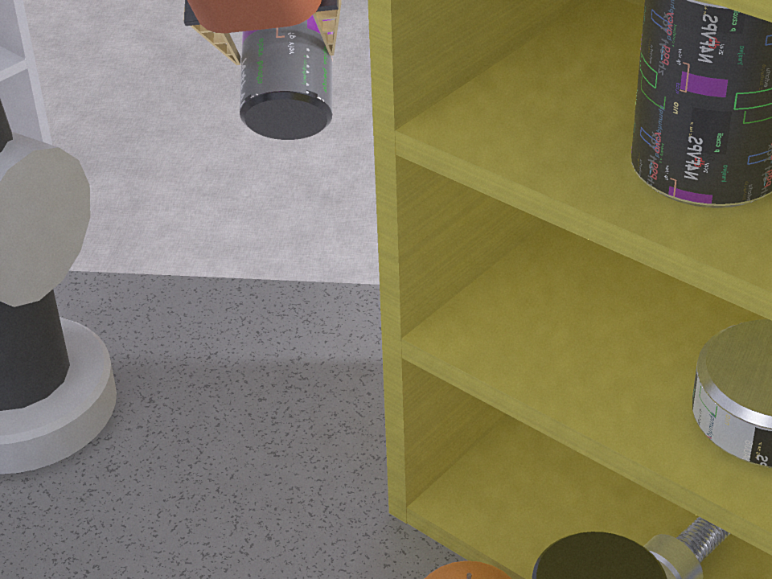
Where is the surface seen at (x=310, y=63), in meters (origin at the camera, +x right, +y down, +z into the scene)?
(-0.059, -0.178, 1.154)

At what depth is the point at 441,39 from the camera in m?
0.744

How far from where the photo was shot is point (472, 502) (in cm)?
91.9

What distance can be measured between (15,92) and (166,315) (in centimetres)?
116.3

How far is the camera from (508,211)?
869 millimetres

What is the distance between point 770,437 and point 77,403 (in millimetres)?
466

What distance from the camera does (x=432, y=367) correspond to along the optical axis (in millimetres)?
825

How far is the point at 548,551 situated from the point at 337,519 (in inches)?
9.25

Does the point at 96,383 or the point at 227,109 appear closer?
the point at 96,383

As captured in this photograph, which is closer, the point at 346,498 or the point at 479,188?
the point at 479,188

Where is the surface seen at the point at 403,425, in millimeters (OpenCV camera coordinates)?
(10, 81, 873)

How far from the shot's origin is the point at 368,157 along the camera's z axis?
237.4 centimetres

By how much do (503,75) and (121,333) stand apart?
16.60 inches

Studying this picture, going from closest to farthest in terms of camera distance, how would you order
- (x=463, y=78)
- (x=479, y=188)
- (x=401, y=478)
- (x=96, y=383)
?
(x=479, y=188) → (x=463, y=78) → (x=401, y=478) → (x=96, y=383)

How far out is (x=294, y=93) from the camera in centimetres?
113.8

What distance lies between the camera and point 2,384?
95.5cm

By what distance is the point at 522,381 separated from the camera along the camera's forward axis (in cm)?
79.9
